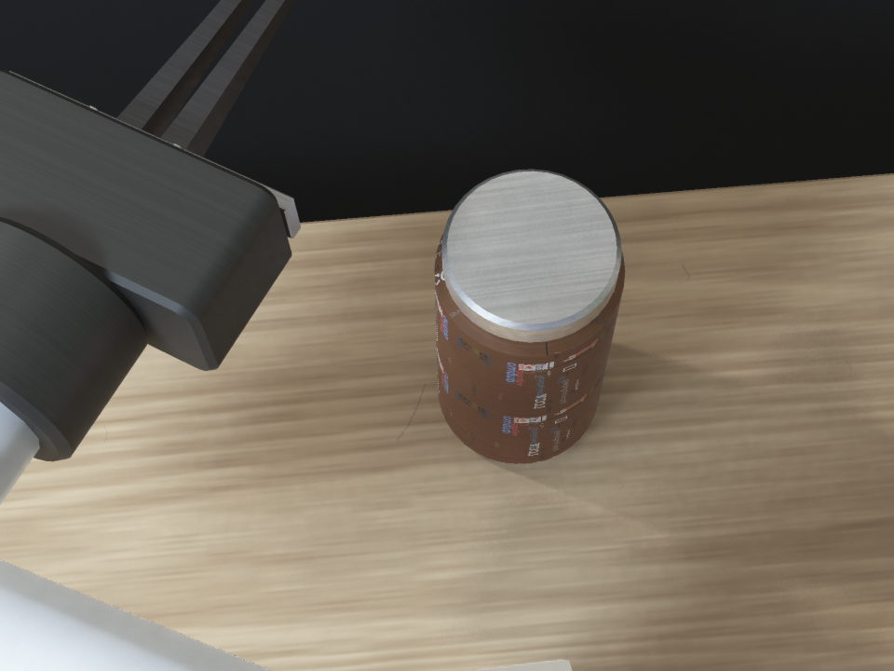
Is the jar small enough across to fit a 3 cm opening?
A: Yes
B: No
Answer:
B
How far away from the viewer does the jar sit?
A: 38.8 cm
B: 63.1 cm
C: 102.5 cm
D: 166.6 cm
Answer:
B
